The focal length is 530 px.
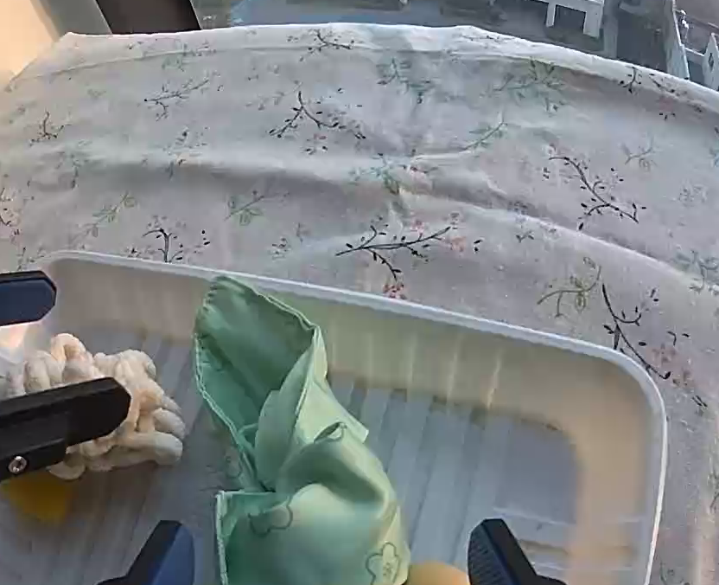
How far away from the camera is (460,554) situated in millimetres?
163

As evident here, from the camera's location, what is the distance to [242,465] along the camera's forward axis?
0.158 m

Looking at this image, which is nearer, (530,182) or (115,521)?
(115,521)

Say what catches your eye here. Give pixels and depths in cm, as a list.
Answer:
- green cloth [306, 486]: 12.2 cm
- white tray [651, 451]: 14.8 cm

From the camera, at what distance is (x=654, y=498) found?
0.457 feet

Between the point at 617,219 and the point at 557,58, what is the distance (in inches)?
5.13

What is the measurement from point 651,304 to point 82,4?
708 millimetres

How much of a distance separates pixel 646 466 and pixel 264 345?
5.36 inches

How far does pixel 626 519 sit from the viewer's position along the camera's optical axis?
5.60 inches

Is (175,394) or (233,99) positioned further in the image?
(233,99)

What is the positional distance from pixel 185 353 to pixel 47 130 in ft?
0.833

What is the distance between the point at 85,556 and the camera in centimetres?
17.2

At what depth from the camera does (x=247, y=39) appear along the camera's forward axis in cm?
35.8

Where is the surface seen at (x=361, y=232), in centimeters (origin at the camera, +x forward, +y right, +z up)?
(24.2, 0.1, 2.8)

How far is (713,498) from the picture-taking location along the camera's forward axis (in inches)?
6.35

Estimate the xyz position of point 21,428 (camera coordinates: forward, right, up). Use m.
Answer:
(0.107, -0.082, -0.030)

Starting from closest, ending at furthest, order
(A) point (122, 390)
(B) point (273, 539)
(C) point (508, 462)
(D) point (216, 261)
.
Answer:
1. (B) point (273, 539)
2. (A) point (122, 390)
3. (C) point (508, 462)
4. (D) point (216, 261)

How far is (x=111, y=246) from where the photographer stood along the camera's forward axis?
0.261 meters
